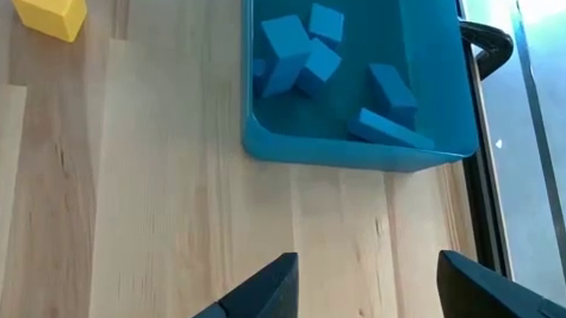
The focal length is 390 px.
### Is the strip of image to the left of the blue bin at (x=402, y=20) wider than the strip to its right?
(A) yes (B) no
(A) yes

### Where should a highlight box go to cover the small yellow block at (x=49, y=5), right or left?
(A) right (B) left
(B) left

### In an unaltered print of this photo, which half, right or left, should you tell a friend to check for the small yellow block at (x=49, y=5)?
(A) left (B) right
(A) left

